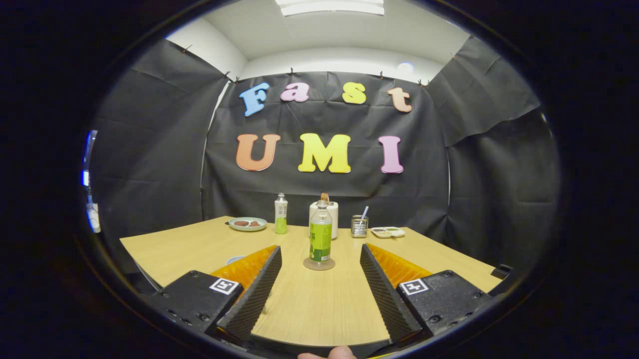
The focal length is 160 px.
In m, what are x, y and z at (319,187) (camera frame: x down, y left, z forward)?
(0.028, 0.029, 0.957)

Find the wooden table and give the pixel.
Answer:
[319, 304]

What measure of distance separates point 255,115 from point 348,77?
815 millimetres

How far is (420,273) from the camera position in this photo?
7.7 cm

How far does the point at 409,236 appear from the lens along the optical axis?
657 mm

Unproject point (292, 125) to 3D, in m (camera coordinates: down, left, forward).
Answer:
(-0.440, 0.213, 1.001)

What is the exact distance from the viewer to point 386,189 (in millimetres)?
931

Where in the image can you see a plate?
[247,224]

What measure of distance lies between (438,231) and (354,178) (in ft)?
2.333

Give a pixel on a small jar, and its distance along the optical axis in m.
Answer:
[359, 225], 0.705 m

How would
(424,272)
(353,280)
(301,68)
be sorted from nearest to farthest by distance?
(424,272)
(353,280)
(301,68)

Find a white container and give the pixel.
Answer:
[334,214]

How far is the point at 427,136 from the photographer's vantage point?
89.0 centimetres

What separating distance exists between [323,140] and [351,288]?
0.915 metres

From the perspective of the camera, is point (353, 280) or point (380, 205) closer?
point (353, 280)

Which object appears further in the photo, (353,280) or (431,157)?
(431,157)

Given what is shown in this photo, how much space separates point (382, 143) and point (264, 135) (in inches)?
30.89

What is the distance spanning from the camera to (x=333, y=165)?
38.12 inches

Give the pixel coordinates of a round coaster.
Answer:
(319, 264)

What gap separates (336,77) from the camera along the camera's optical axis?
101.9 cm

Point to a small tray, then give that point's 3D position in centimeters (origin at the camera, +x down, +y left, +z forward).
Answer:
(388, 232), at (27.1, -31.0, 69.6)

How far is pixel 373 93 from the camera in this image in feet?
3.264

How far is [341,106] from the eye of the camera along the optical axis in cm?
99.4
